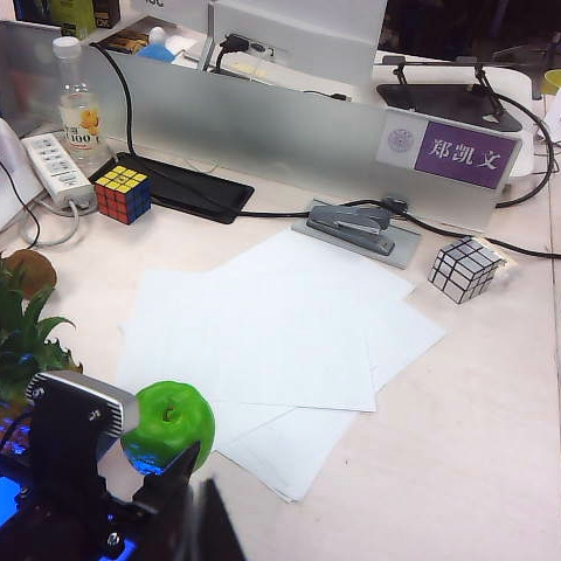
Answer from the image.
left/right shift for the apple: left: 2.3 inches
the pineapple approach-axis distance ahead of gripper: 10.3 inches
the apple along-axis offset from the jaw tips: 9.6 inches
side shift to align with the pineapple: left: 7.2 inches
